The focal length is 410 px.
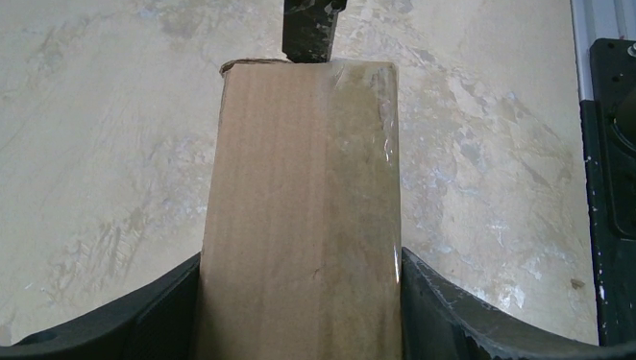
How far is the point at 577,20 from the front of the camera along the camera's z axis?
0.41m

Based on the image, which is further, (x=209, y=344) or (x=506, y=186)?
(x=506, y=186)

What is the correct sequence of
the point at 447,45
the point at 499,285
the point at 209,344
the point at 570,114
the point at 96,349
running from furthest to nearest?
the point at 447,45, the point at 570,114, the point at 499,285, the point at 209,344, the point at 96,349

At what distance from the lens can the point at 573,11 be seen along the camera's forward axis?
42.3 cm

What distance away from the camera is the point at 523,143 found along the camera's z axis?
0.36m

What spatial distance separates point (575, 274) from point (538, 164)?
0.10m

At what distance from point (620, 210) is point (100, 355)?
36.7 cm

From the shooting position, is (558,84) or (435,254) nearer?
(435,254)

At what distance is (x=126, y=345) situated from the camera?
0.252 ft

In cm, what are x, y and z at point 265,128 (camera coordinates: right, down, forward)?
(-1.7, -1.7, 13.7)

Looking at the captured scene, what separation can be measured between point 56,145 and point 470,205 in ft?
1.23

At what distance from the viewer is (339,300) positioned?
0.12 m

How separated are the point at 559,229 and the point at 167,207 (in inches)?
12.64

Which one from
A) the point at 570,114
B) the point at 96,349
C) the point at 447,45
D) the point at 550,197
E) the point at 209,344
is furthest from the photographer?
the point at 447,45

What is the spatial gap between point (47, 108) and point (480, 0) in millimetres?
453

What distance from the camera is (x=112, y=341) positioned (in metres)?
0.07

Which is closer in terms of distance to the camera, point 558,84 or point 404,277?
point 404,277

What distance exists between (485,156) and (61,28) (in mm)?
457

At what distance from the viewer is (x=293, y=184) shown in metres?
0.13

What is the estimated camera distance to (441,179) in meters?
0.35

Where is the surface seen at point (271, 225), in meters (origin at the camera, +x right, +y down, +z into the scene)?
(-0.014, 0.014, 0.124)

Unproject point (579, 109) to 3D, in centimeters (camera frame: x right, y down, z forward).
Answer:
(24.0, -6.4, 37.0)

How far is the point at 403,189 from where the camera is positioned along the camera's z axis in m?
0.34
